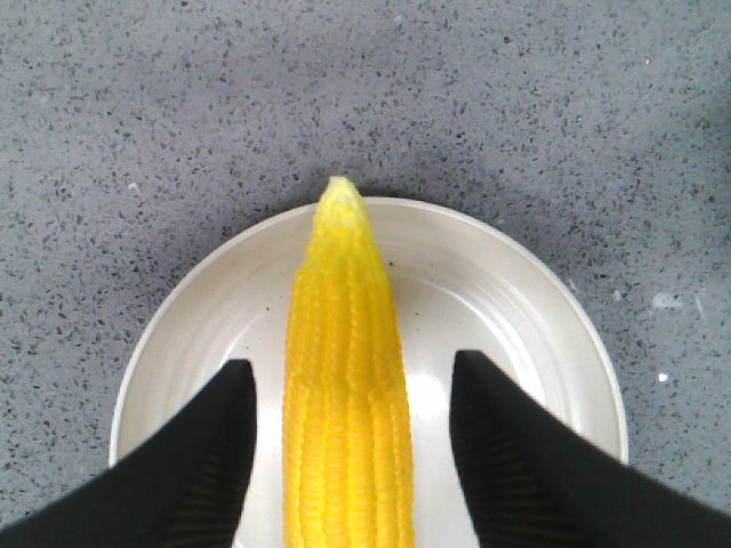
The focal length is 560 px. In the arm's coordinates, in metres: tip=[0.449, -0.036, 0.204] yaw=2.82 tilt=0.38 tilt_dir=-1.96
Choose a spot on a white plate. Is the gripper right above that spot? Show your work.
White plate: at (471, 290)
Where the gripper would land: (343, 343)
Gap right in the picture ~ 0.055 m
Gap up in the picture ~ 0.014 m
Picture right, in the arm's axes = (cos(yaw), sin(yaw)) = (cos(2.82), sin(2.82)) = (-0.949, 0.316)
Picture up, in the arm's axes = (-sin(yaw), cos(yaw)) = (-0.316, -0.949)
Move = gap right * picture right + gap up * picture up = 0.055 * (-0.949, 0.316) + 0.014 * (-0.316, -0.949) = (-0.057, 0.004) m
Goal = tip + move = (0.449, -0.036) + (-0.057, 0.004) = (0.392, -0.032) m
Length of the move = sqrt((-0.057)**2 + 0.004**2) = 0.057 m
Lined up (within 0.02 m)? 0.057 >= 0.02, so no
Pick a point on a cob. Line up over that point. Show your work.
Cob: at (346, 451)
Where the gripper would land: (343, 343)
Gap right in the picture ~ 0.002 m
Gap up in the picture ~ -0.033 m
Picture right, in the arm's axes = (cos(yaw), sin(yaw)) = (cos(2.82), sin(2.82)) = (-0.949, 0.316)
Picture up, in the arm's axes = (-sin(yaw), cos(yaw)) = (-0.316, -0.949)
Move = gap right * picture right + gap up * picture up = 0.002 * (-0.949, 0.316) + (-0.033) * (-0.316, -0.949) = (0.009, 0.032) m
Goal = tip + move = (0.449, -0.036) + (0.009, 0.032) = (0.458, -0.004) m
Length of the move = sqrt(0.009**2 + 0.032**2) = 0.033 m
Lined up already (within 0.02 m)? 0.033 >= 0.02, so no
